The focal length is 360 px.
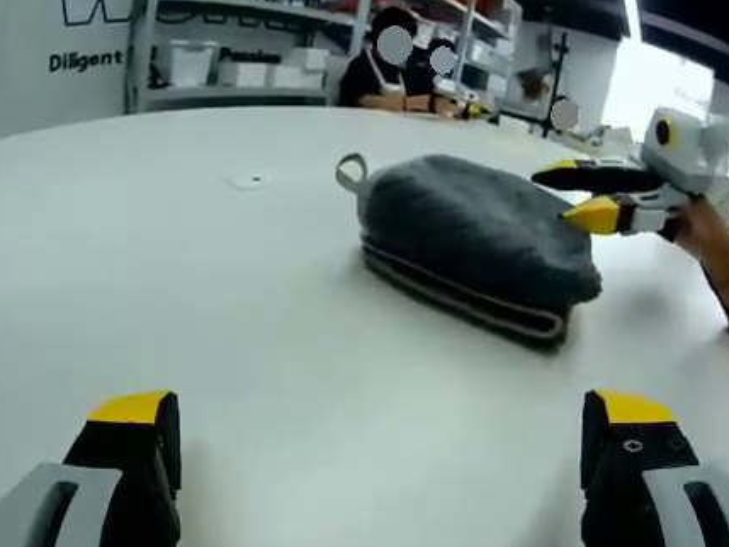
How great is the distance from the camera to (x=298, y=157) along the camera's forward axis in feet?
1.67

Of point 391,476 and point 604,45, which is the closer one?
point 391,476

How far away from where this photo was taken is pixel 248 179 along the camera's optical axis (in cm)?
40.1

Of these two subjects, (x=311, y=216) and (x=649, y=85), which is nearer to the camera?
(x=311, y=216)

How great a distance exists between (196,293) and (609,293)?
0.36 metres

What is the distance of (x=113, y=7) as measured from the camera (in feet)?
4.55

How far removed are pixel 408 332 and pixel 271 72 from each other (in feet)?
7.63

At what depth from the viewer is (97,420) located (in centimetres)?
7.8

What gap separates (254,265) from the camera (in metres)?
0.25

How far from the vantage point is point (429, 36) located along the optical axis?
283.2 centimetres

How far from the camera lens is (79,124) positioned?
566mm

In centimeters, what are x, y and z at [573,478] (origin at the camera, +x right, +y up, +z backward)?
(10.0, -10.4, -13.5)

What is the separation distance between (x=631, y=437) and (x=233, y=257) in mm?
259

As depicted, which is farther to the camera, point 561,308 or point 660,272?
point 660,272

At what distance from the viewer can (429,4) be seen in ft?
9.94

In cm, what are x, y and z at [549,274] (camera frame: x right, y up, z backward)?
(11.4, -0.2, -20.2)

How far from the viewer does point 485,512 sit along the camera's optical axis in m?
0.12

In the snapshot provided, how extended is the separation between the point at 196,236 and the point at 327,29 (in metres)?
3.11

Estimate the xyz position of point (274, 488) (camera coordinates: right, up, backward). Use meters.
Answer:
(-0.036, -0.087, -0.123)

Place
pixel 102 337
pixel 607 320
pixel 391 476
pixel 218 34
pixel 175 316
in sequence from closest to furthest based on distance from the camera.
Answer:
pixel 391 476 → pixel 102 337 → pixel 175 316 → pixel 607 320 → pixel 218 34

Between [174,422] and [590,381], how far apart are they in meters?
0.23

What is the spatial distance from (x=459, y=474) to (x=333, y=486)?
0.181ft

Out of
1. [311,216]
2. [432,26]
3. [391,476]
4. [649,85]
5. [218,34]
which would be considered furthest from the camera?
[649,85]
